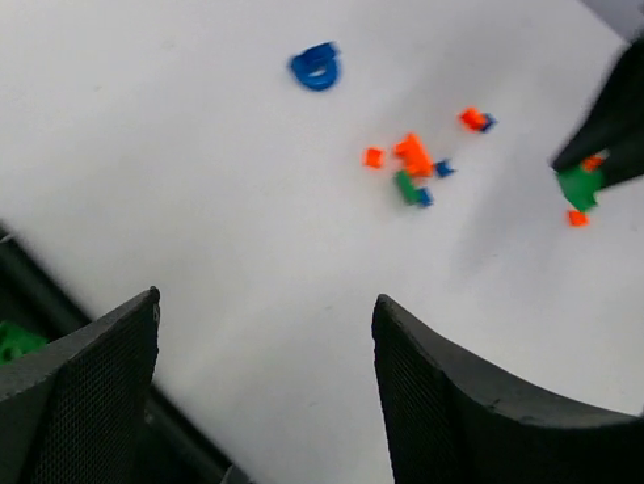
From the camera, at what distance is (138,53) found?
44.9cm

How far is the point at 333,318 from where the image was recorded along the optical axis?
1.380 feet

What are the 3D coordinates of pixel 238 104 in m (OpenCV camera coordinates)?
(-0.077, -0.126, 0.466)

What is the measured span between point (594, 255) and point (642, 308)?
70 millimetres

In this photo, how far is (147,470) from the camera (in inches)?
12.91

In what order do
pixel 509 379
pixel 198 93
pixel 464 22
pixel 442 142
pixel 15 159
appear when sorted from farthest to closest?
pixel 464 22 → pixel 442 142 → pixel 198 93 → pixel 15 159 → pixel 509 379

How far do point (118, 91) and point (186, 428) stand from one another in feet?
0.935

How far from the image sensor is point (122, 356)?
4.46 inches

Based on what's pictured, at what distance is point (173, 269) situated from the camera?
1.274ft

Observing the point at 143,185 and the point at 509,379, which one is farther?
the point at 143,185

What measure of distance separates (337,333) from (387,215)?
0.408 ft

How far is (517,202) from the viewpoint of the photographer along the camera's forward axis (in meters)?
0.540

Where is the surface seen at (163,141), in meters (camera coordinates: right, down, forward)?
(-0.135, -0.086, 0.426)

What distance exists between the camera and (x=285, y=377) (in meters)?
0.388

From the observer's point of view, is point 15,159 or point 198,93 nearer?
point 15,159

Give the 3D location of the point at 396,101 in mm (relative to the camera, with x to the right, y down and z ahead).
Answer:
(76, -145, 536)

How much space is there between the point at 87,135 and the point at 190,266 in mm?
139

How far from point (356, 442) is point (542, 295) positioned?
0.240 m

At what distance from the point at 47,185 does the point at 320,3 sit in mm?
346

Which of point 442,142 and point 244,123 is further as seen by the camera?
point 442,142

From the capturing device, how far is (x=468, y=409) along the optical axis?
7.4 cm

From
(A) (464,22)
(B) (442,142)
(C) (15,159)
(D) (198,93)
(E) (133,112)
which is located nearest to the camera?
(C) (15,159)

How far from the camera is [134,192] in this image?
40.0 cm
